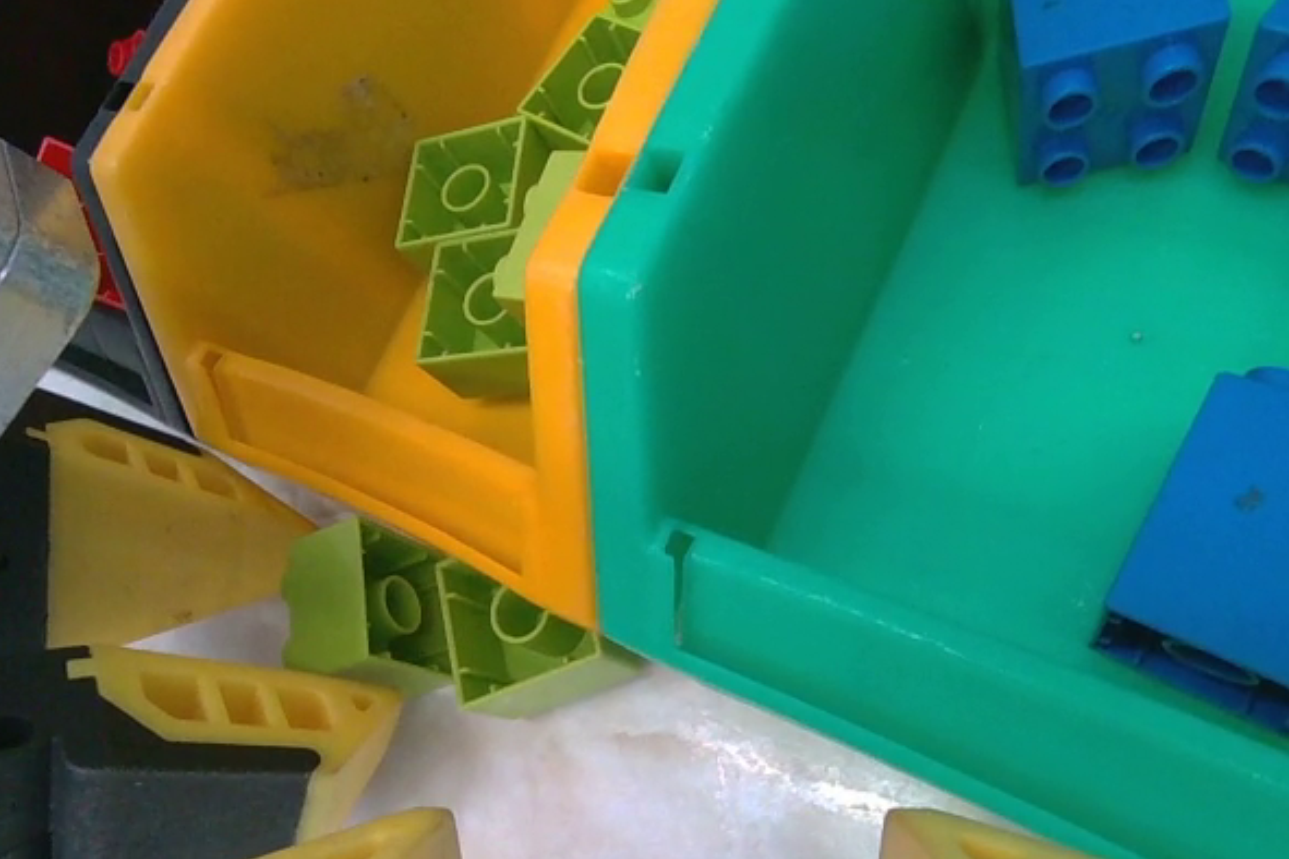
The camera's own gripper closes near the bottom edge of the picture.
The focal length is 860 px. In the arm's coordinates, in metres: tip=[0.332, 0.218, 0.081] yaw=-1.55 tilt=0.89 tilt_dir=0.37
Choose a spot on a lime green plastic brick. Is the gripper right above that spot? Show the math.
Lime green plastic brick: pixel (356, 583)
Where the gripper would land: (820, 854)
Gap right in the picture ≈ -0.082 m
Gap up in the picture ≈ 0.052 m
Picture right, in the arm's axes = (cos(yaw), sin(yaw)) = (cos(-1.55), sin(-1.55)) = (0.021, -1.000)
Picture up, in the arm's axes = (-sin(yaw), cos(yaw)) = (1.000, 0.021)
Move = gap right × picture right + gap up × picture up = -0.082 × (0.021, -1.000) + 0.052 × (1.000, 0.021) = (0.050, 0.083) m
Target = tip + move = (0.332, 0.218) + (0.050, 0.083) = (0.382, 0.301) m
Distance to move = √(0.050² + 0.083²) = 0.097 m
Lined up (within 0.02 m)? 0.097 ≥ 0.02, so no
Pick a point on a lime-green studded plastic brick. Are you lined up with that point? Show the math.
Lime-green studded plastic brick: pixel (474, 349)
Where the gripper would land: (820, 854)
Gap right in the picture ≈ -0.067 m
Gap up in the picture ≈ 0.109 m
Picture right, in the arm's axes = (cos(yaw), sin(yaw)) = (cos(-1.55), sin(-1.55)) = (0.021, -1.000)
Picture up, in the arm's axes = (-sin(yaw), cos(yaw)) = (1.000, 0.021)
Move = gap right × picture right + gap up × picture up = -0.067 × (0.021, -1.000) + 0.109 × (1.000, 0.021) = (0.108, 0.069) m
Target = tip + move = (0.332, 0.218) + (0.108, 0.069) = (0.440, 0.287) m
Distance to move = √(0.108² + 0.069²) = 0.128 m
Lined up (within 0.02 m)? 0.128 ≥ 0.02, so no
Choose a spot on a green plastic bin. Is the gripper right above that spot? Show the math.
Green plastic bin: pixel (899, 382)
Where the gripper would land: (820, 854)
Gap right in the picture ≈ 0.025 m
Gap up in the picture ≈ 0.087 m
Picture right, in the arm's axes = (cos(yaw), sin(yaw)) = (cos(-1.55), sin(-1.55)) = (0.021, -1.000)
Picture up, in the arm's axes = (-sin(yaw), cos(yaw)) = (1.000, 0.021)
Move = gap right × picture right + gap up × picture up = 0.025 × (0.021, -1.000) + 0.087 × (1.000, 0.021) = (0.088, -0.023) m
Target = tip + move = (0.332, 0.218) + (0.088, -0.023) = (0.420, 0.195) m
Distance to move = √(0.088² + (-0.023)²) = 0.091 m
Lined up (within 0.02 m)? 0.091 ≥ 0.02, so no
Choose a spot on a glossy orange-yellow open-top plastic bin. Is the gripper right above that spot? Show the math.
Glossy orange-yellow open-top plastic bin: pixel (251, 164)
Where the gripper would land: (820, 854)
Gap right in the picture ≈ -0.098 m
Gap up in the picture ≈ 0.139 m
Picture right, in the arm's axes = (cos(yaw), sin(yaw)) = (cos(-1.55), sin(-1.55)) = (0.021, -1.000)
Picture up, in the arm's axes = (-sin(yaw), cos(yaw)) = (1.000, 0.021)
Move = gap right × picture right + gap up × picture up = -0.098 × (0.021, -1.000) + 0.139 × (1.000, 0.021) = (0.137, 0.101) m
Target = tip + move = (0.332, 0.218) + (0.137, 0.101) = (0.469, 0.319) m
Distance to move = √(0.137² + 0.101²) = 0.170 m
Lined up (within 0.02 m)? 0.170 ≥ 0.02, so no
